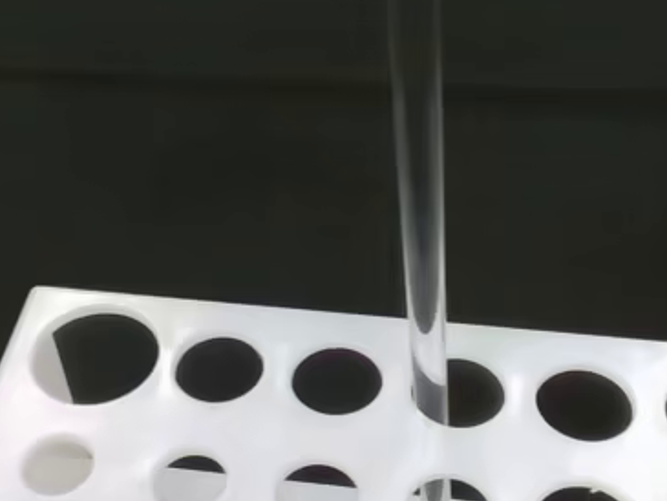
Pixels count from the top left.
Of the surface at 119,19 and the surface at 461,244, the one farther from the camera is the surface at 119,19.
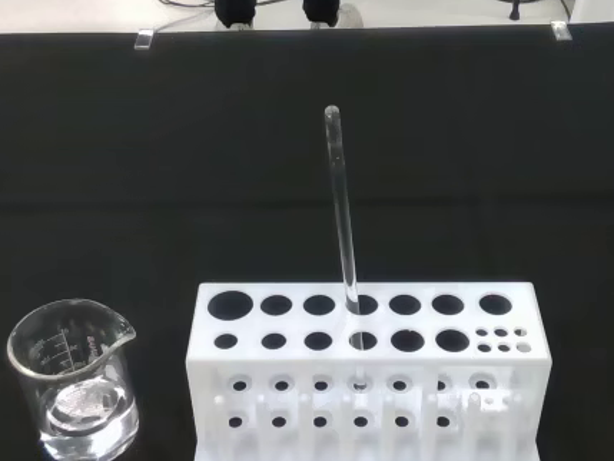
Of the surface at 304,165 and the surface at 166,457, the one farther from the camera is the surface at 304,165.
